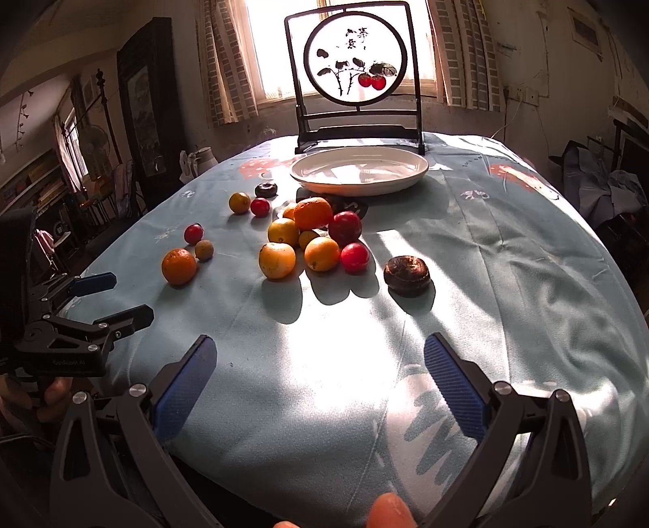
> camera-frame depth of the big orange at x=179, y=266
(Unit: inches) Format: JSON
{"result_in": 10.3}
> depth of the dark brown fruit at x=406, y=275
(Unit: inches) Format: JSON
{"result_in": 8.3}
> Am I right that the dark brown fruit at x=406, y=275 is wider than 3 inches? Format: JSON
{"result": false}
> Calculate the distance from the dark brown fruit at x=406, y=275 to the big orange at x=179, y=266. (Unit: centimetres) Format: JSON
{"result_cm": 24.7}
